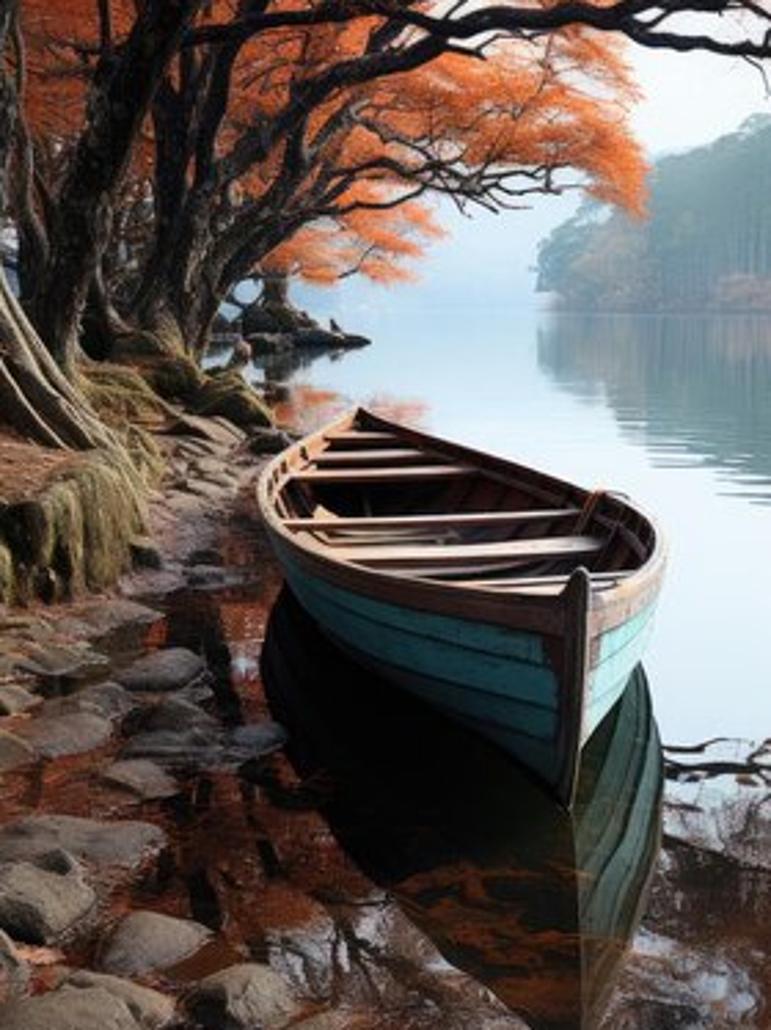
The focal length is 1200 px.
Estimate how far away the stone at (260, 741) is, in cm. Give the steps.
Opposite edges: (230, 746), (283, 736)
Physical size ≈ 28.3 cm
Size in pixels = sqrt((283 - 230)^2 + (746 - 736)^2) = 54 px
Depth = focal length * physical size / size in pixels = 1200 * 28.3 / 54 = 628.9 cm
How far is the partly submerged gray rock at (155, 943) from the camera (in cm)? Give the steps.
Opposite edges: (109, 935), (201, 951)
Physical size ≈ 31.3 cm
Size in pixels = sqrt((201 - 109)^2 + (951 - 935)^2) = 93 px
Depth = focal length * physical size / size in pixels = 1200 * 31.3 / 93 = 403.9 cm
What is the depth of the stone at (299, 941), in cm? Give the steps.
Opposite edges: (305, 895), (305, 998)
Physical size ≈ 36.8 cm
Size in pixels = 998 - 895 = 103 px
Depth = focal length * physical size / size in pixels = 1200 * 36.8 / 103 = 428.7 cm
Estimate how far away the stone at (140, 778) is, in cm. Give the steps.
Opposite edges: (109, 763), (176, 795)
Physical size ≈ 33.7 cm
Size in pixels = sqrt((176 - 109)^2 + (795 - 763)^2) = 74 px
Depth = focal length * physical size / size in pixels = 1200 * 33.7 / 74 = 546.5 cm
